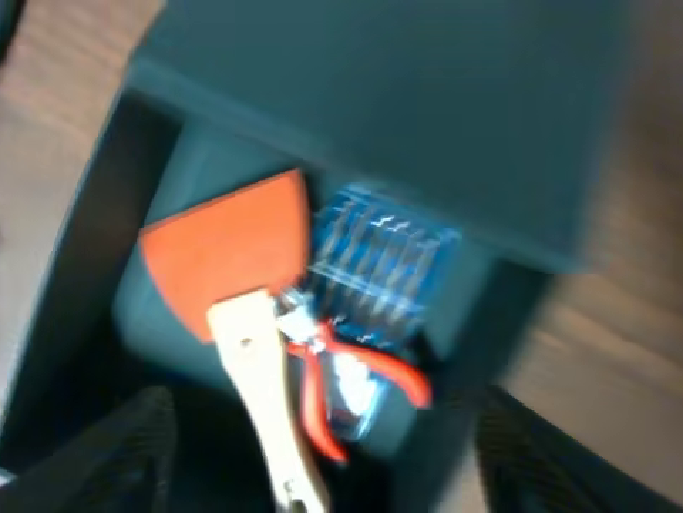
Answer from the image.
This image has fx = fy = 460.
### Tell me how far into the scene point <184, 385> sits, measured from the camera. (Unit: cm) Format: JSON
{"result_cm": 28}

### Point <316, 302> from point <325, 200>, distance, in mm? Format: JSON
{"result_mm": 59}

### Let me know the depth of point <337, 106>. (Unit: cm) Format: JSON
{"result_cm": 20}

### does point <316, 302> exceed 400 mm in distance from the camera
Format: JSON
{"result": false}

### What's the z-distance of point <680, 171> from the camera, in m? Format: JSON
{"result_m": 0.28}

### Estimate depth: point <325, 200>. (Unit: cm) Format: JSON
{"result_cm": 26}

